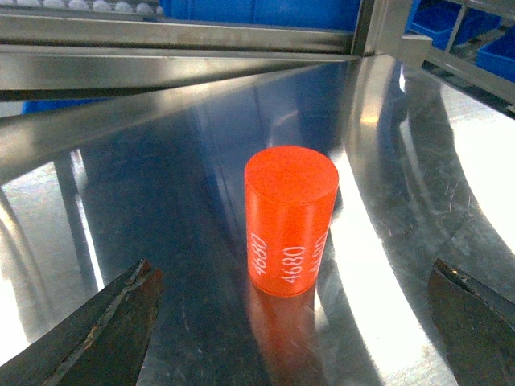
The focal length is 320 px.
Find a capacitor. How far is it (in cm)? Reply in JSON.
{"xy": [290, 219], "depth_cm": 15.3}
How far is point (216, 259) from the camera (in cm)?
22.6
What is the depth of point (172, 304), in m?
0.199
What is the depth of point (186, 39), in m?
0.443
